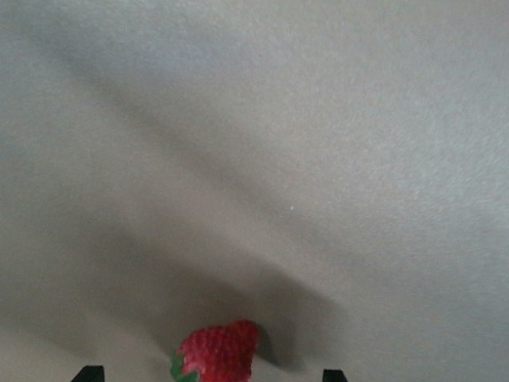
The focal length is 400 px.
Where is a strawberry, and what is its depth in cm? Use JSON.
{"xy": [211, 362], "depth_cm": 14.8}
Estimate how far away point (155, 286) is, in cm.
16.2
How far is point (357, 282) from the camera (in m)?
0.156
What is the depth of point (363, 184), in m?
0.145
